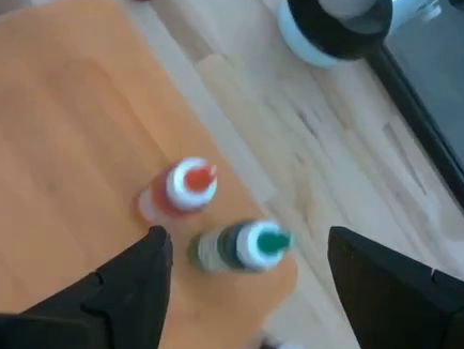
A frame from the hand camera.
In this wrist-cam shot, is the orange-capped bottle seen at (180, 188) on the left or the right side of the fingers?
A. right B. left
B.
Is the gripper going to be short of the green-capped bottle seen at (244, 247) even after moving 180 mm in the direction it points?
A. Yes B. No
B.
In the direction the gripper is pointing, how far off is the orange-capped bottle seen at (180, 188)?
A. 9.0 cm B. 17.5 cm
A.
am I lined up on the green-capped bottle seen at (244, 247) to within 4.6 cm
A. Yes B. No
B.
